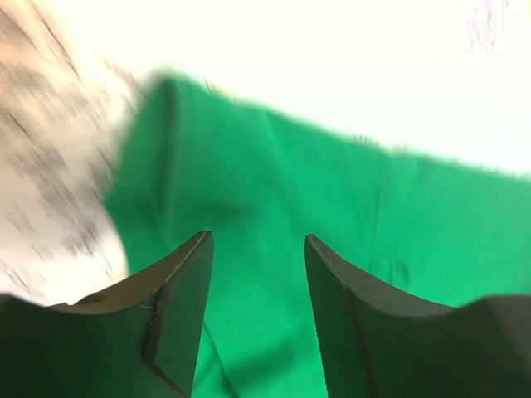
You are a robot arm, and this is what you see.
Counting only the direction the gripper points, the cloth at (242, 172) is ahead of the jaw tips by 3.5 cm.
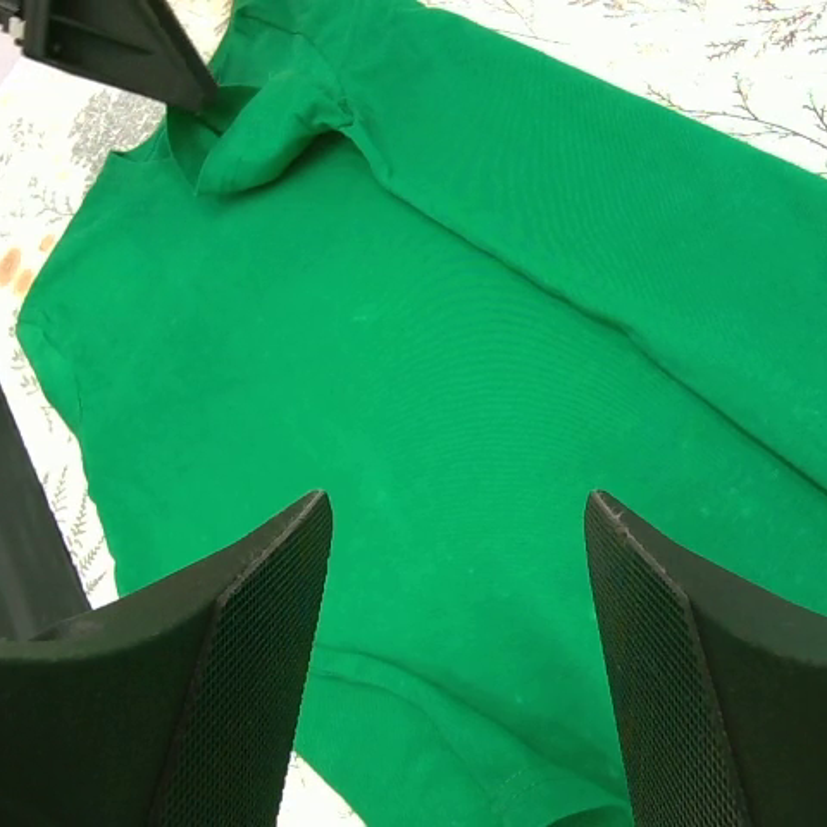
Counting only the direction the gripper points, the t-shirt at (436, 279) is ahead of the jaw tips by 18.9 cm.
